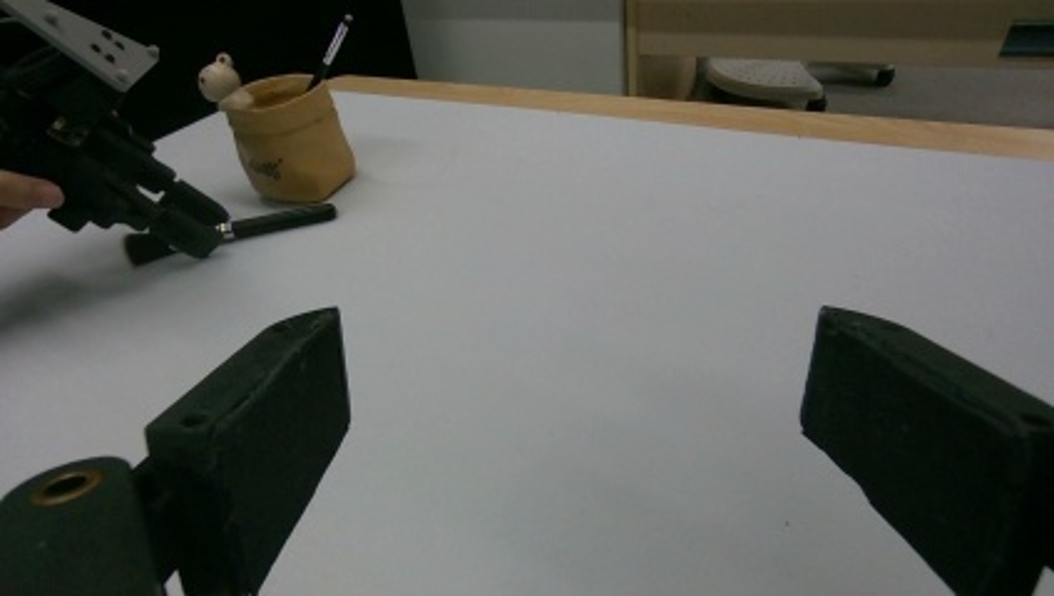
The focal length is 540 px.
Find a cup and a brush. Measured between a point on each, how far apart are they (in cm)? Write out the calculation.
Cup: pixel (292, 142), depth ~ 38.2 cm
Brush: pixel (147, 249), depth ~ 37.6 cm
Offset in the image plane ~ 12.5 cm
Depth offset = 38.2 - 37.6 = 0.6 cm
Distance = sqrt(offset in the image plane**2 + depth offset**2) = sqrt(12.5**2 + 0.6**2) = 12.5 cm
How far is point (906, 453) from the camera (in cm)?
7.7
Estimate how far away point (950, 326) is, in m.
0.242
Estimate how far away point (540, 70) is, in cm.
159.3
